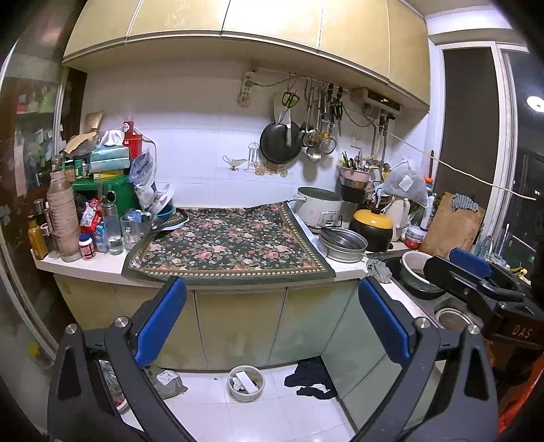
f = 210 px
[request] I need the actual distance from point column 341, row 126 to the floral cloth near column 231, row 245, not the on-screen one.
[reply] about 832 mm
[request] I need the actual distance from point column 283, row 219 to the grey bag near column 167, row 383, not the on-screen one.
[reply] about 1076 mm
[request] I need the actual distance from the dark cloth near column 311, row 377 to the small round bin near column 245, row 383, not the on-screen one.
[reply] about 414 mm
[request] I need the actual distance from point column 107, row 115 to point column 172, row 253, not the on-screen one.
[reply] about 830 mm
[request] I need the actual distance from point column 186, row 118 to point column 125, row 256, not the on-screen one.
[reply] about 692 mm
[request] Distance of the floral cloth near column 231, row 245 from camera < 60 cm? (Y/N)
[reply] N
